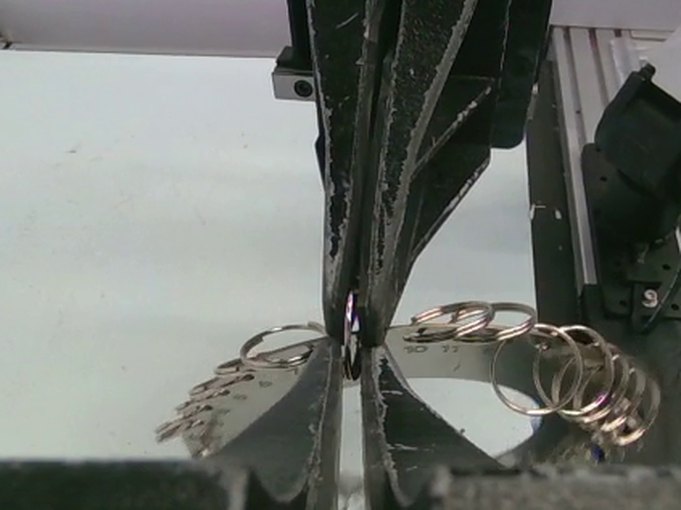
Who's closer to the camera, the point at (400, 467) or the point at (156, 53)? Reply in plain English. -> The point at (400, 467) is nearer.
Can you tell how far the point at (346, 5) is from the camera? No need to be exact. Reply in plain English. -> That's 141 mm.
Which one's further back, the point at (676, 398) or the point at (247, 21)? Reply in plain English. -> The point at (247, 21) is more distant.
Is the distance from the camera to the point at (57, 66) smaller than the distance from the camera to the point at (187, 201)? Reply YES or NO. -> NO
